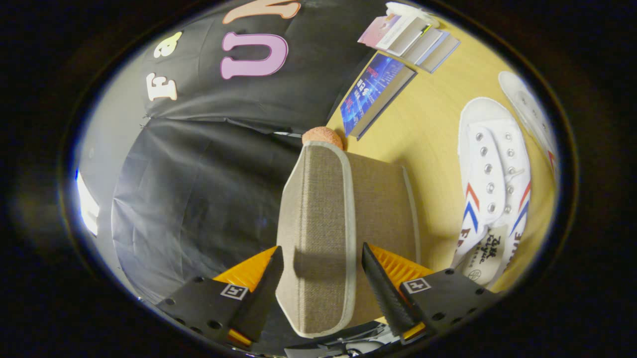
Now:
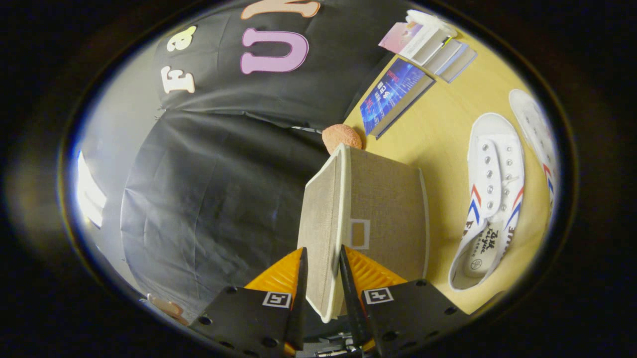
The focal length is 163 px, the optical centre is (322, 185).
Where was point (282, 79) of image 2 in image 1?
[262, 83]
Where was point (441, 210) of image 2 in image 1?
[430, 214]
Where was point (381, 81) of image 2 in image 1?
[361, 79]
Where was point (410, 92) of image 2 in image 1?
[389, 86]
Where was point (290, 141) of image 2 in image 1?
[272, 148]
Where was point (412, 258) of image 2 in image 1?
hidden
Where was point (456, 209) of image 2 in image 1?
[447, 213]
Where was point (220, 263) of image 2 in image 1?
[206, 272]
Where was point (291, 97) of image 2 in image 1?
[272, 101]
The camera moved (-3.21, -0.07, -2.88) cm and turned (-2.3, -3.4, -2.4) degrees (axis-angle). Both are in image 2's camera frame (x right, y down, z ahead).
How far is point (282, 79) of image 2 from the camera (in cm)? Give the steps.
Same point in image 1: (262, 83)
Lens distortion: too large to triangulate
Depth by eye ~ 60.0 cm
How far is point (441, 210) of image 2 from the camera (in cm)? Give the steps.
Same point in image 1: (430, 214)
Lens distortion: too large to triangulate
Depth by eye ~ 21.1 cm
